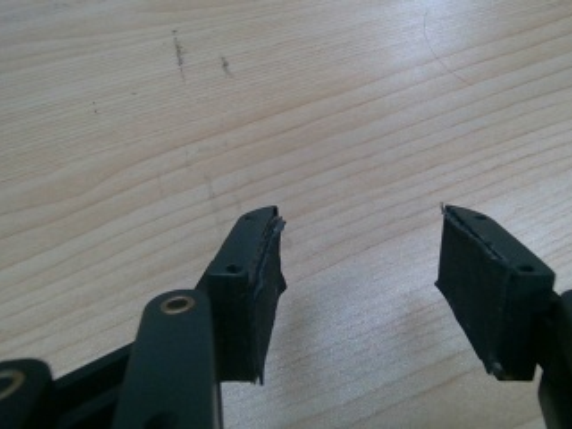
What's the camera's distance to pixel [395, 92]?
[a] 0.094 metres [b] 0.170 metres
[b] 0.170 metres
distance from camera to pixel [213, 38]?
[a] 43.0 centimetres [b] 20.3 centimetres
[b] 20.3 centimetres
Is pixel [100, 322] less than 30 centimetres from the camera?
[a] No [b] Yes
[b] Yes
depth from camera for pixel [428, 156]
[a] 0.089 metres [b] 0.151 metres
[b] 0.151 metres
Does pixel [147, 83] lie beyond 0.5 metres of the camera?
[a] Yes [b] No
[b] No
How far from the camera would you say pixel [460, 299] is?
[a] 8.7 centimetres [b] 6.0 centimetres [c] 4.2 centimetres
[a] 8.7 centimetres
